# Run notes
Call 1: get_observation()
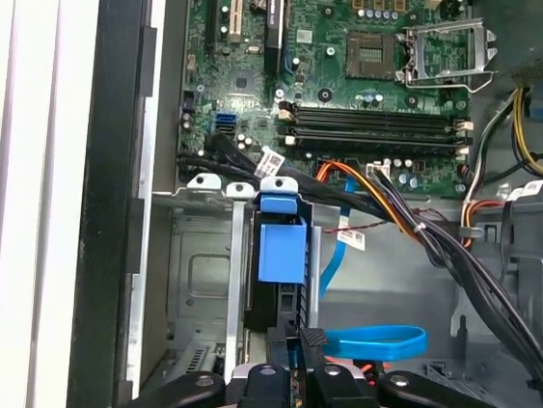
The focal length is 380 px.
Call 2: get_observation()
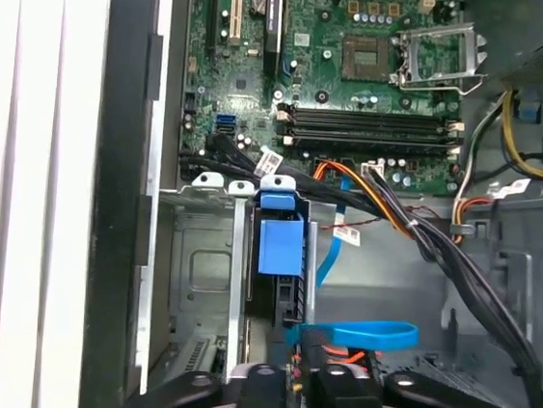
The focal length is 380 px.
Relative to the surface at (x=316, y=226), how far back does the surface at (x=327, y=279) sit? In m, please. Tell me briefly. About 0.146 m further away.
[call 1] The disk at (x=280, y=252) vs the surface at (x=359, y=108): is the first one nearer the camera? yes
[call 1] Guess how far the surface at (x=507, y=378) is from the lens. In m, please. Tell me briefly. About 0.271 m.
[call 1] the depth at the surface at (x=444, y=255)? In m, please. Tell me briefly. Estimated at 0.256 m.
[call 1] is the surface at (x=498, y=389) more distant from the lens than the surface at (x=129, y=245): yes
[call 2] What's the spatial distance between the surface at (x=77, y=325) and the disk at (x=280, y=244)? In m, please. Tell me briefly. Somewhere around 0.241 m.
